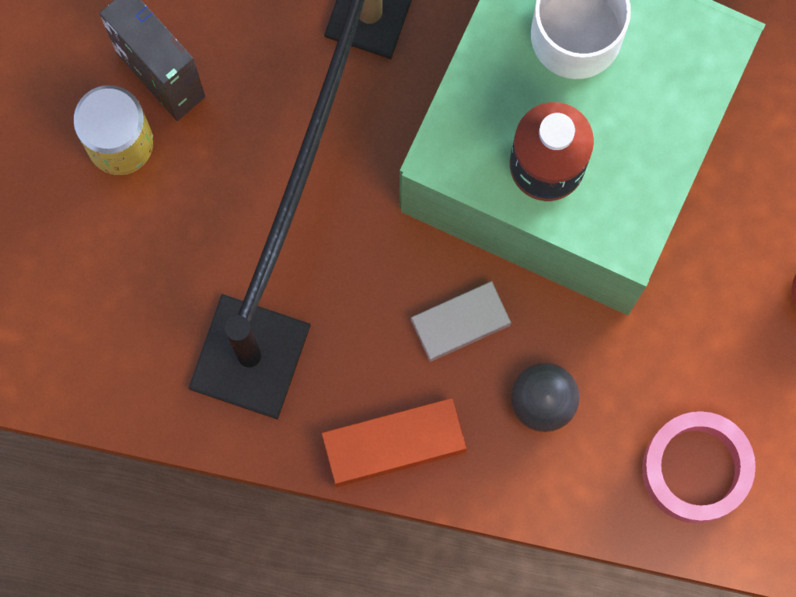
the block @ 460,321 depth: 2.8 meters
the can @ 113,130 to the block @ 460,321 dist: 0.4 meters
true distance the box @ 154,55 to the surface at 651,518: 0.7 meters
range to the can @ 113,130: 2.7 meters
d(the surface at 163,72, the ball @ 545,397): 0.5 meters
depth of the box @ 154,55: 2.7 meters
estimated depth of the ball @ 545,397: 2.7 meters
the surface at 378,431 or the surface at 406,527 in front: the surface at 378,431
